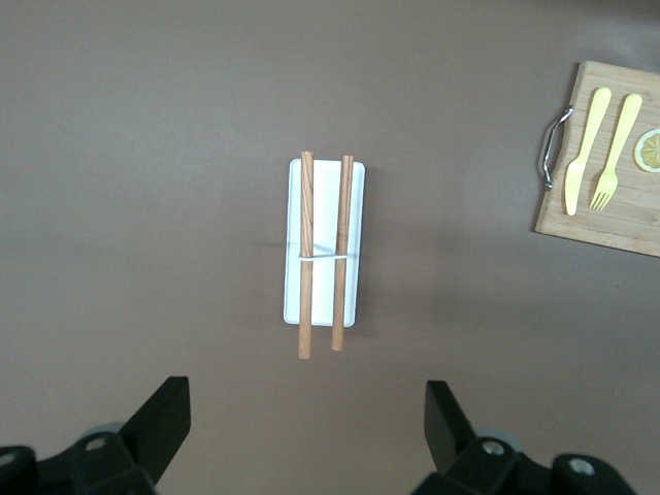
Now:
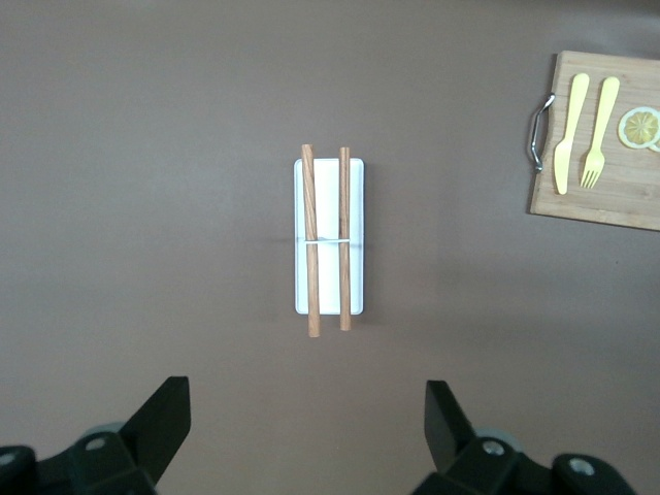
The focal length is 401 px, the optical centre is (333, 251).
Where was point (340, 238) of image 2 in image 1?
[337, 254]
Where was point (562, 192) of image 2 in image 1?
[570, 213]
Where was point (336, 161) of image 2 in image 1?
[336, 166]
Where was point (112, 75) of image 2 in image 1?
[88, 49]
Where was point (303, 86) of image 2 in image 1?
[304, 77]
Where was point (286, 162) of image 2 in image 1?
[280, 160]
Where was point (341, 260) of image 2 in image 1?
[337, 277]
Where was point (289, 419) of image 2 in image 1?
[271, 428]
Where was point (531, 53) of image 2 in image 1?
[552, 60]
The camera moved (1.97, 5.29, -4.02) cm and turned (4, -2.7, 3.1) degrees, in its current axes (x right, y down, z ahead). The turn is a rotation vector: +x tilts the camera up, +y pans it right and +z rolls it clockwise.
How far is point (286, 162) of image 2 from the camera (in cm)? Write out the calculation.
Same point in image 1: (280, 160)
Lens distortion: small
With the camera's turn undone = (280, 160) rotated by (-4, 2.7, -3.1) degrees = (296, 192)
Parallax in y = 192 - 162 = 30 px
Pixels from centre = 192 - 251 = -59 px
Depth = (focal length * move down - pixels from centre * move ahead) / parallax = (401 * 5.29 - (-59) * (-4.02)) / 30 = (2121.29 - 237.18) / 30 = 1884.11 / 30 = 62.8 cm
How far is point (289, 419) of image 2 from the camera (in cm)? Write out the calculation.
Same point in image 1: (271, 428)
Lens distortion: small
With the camera's turn undone = (271, 428) rotated by (-4, 2.7, -3.1) degrees = (299, 464)
Parallax in y = 464 - 419 = 45 px
Pixels from centre = 464 - 251 = 213 px
Depth = (focal length * move down - pixels from centre * move ahead) / parallax = (401 * 5.29 - 213 * (-4.02)) / 45 = (2121.29 - (-856.26)) / 45 = 2977.55 / 45 = 66.2 cm
